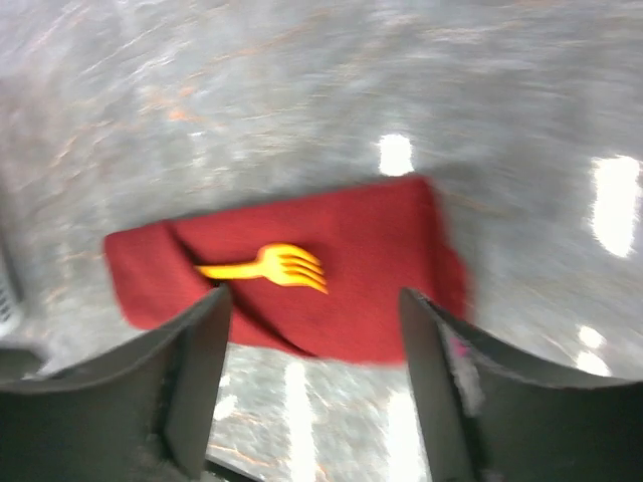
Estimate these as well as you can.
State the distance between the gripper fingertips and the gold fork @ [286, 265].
5.9 centimeters
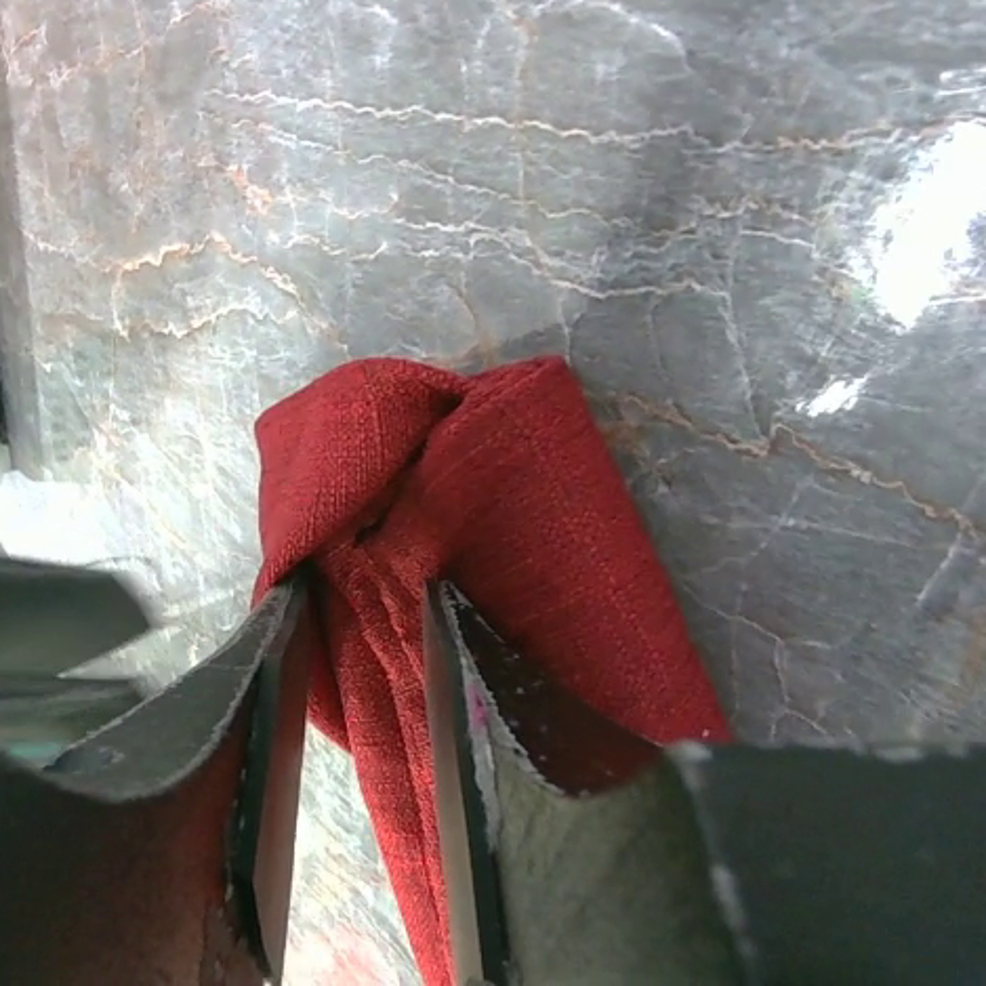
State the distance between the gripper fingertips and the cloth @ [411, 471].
3.1 centimeters
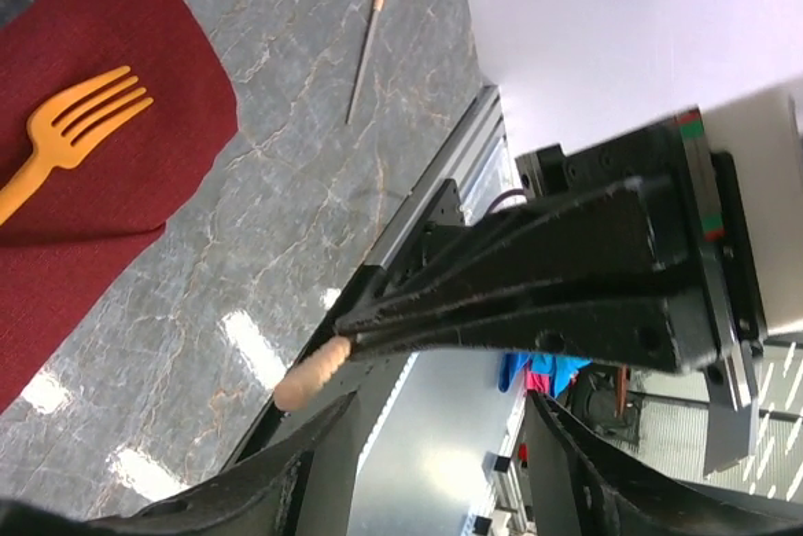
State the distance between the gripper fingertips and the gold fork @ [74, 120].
19.4 centimeters
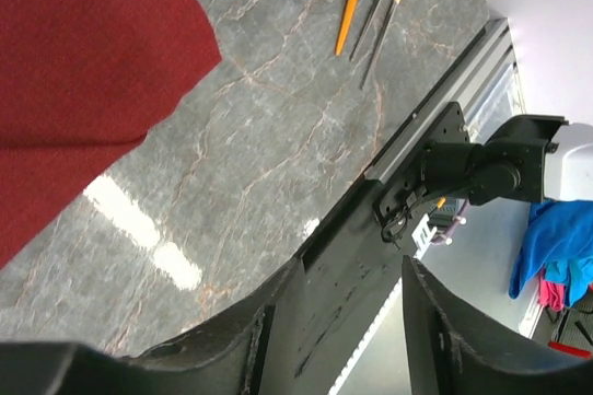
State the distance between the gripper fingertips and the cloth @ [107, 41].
17.3 centimeters
